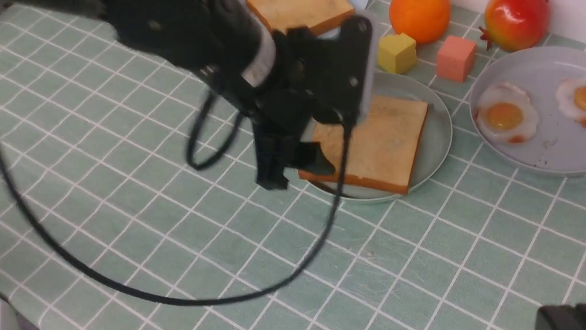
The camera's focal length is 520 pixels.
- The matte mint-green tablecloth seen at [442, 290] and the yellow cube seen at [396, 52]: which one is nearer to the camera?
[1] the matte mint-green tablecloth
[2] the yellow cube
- [1]
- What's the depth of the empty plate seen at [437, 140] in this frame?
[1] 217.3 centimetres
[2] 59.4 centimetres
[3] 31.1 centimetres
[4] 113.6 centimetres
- [2]
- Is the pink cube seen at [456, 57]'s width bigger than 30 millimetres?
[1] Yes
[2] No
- [1]
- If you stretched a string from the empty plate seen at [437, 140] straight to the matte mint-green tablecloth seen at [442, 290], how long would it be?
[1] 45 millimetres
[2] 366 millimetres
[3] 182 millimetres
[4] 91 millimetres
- [3]
